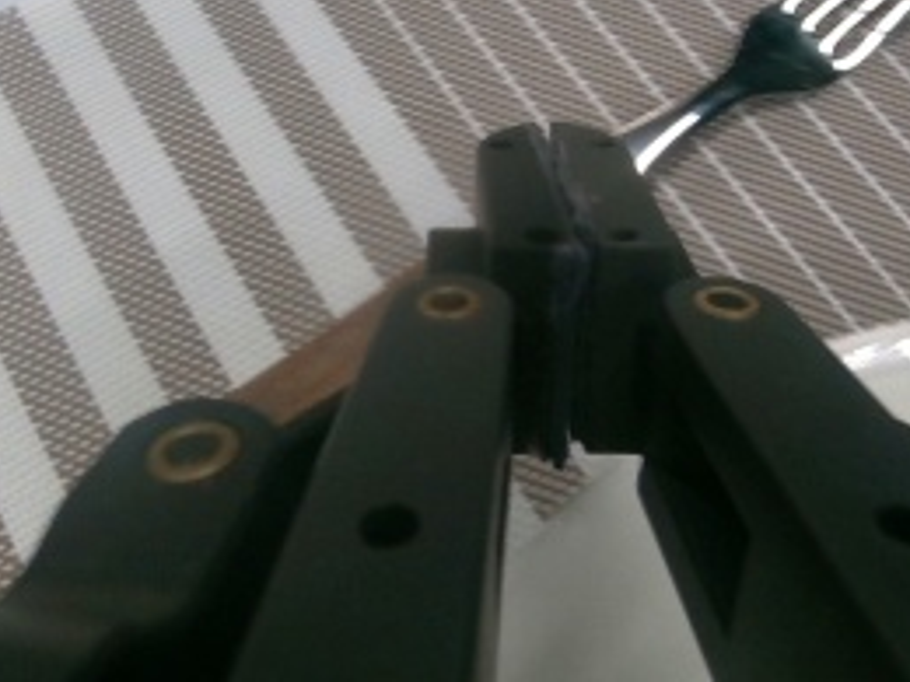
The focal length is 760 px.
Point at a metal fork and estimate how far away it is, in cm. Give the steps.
Pixel: (810, 36)
Opposite edges: (781, 4), (838, 70)
Size in pixels = √((838 − 781)² + (70 − 4)²) = 87 px
Actual size ≈ 2.0 cm
Depth = focal length × actual size ÷ size in pixels = 760 × 2.0 ÷ 87 = 17.5 cm
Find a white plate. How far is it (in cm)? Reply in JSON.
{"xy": [593, 617], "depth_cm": 10.2}
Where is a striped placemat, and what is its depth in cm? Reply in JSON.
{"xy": [78, 215], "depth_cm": 14.9}
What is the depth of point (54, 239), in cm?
14.7
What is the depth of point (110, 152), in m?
0.154
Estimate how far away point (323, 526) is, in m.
0.054
